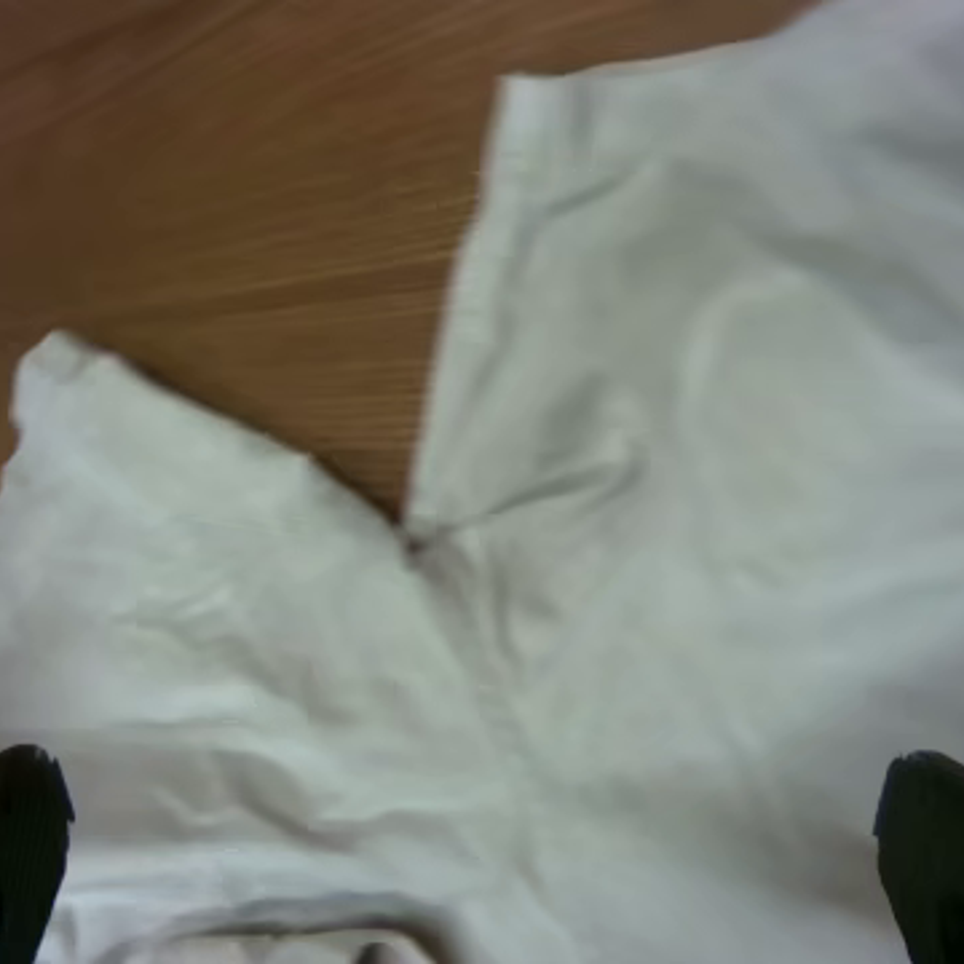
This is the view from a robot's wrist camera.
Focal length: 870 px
Prompt: How much more must the gripper move forward for its fingers to be level with the pale cloth at pixel (874,472)? Use centimeters. Number only.
Response: 14.3

Prompt: Estimate how far the pale cloth at pixel (874,472) sits to the left or right of the gripper tips. Use centimeters. Number only. Use signs: + is right.
Response: 10.8

